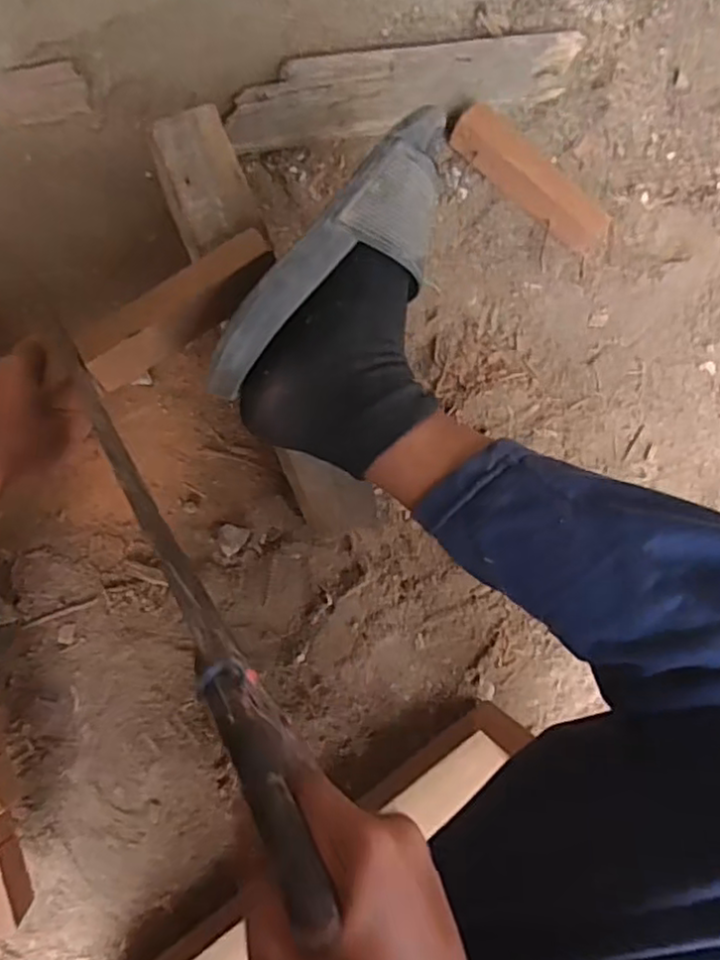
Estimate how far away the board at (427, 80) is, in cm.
64.8
